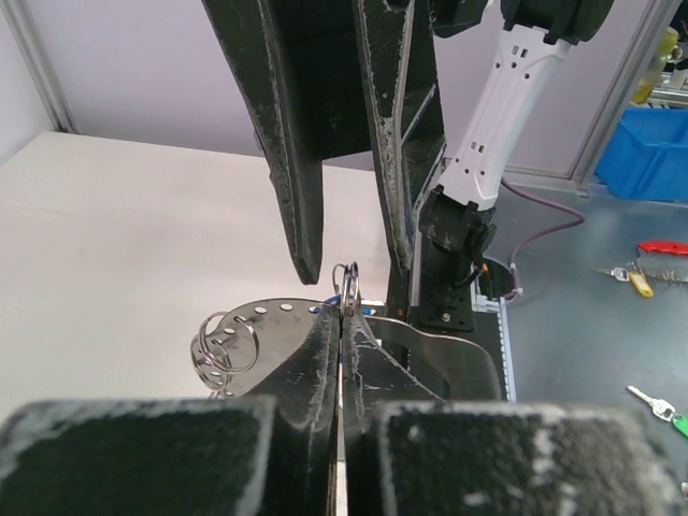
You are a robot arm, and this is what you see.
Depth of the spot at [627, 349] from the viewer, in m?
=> 0.59 meters
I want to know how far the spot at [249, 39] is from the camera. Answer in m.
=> 0.14 meters
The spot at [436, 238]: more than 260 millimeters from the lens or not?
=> yes
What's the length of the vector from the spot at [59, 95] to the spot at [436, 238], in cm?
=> 80 centimeters
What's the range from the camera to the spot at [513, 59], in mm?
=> 472 millimeters
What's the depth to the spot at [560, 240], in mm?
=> 740 millimeters
